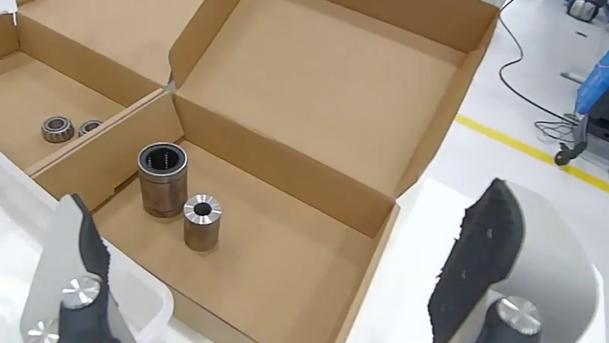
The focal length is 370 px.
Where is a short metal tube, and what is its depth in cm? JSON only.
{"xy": [163, 160], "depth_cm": 40.6}
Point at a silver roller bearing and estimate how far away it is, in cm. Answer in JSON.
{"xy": [57, 129], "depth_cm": 46.6}
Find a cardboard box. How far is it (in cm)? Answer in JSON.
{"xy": [305, 112], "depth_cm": 44.5}
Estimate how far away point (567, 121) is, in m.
2.139
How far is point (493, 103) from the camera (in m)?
2.143
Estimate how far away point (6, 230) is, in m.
0.380
